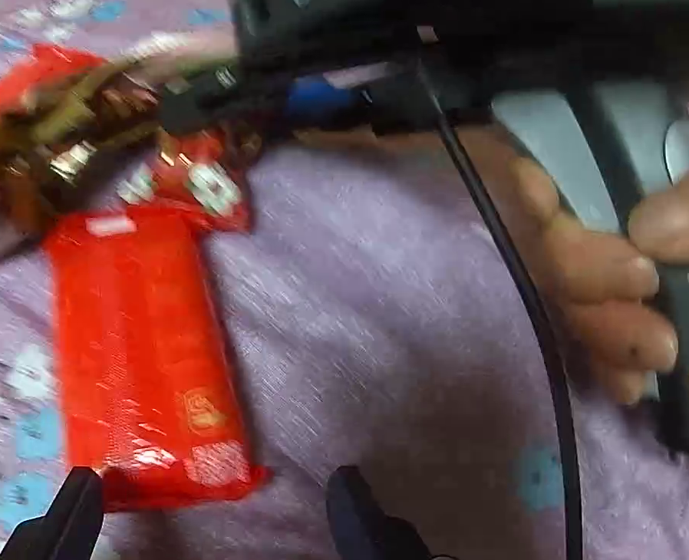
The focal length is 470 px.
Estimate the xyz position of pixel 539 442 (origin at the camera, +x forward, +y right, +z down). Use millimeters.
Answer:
(147, 70, 51)

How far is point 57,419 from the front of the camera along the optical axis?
0.416ft

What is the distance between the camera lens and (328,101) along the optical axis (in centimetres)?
17.1

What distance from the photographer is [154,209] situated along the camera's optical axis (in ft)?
0.513

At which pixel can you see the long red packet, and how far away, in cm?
(146, 341), 12.9 cm

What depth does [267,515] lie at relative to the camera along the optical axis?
0.123m

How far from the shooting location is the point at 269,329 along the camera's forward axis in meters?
0.154

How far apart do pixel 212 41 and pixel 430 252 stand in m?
0.127

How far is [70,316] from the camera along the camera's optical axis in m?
0.130

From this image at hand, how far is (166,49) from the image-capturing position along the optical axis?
0.174m

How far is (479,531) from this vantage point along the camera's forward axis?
0.130 meters

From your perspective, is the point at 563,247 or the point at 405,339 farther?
the point at 405,339

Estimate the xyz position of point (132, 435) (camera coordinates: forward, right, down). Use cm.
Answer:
(11.5, -5.7, 4.2)

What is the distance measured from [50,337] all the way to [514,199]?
0.196 meters

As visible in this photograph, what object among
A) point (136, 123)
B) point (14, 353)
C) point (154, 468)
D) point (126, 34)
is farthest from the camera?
point (126, 34)

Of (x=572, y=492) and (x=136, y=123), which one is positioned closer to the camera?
(x=572, y=492)

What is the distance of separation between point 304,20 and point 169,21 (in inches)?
8.09

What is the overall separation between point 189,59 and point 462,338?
15.5cm
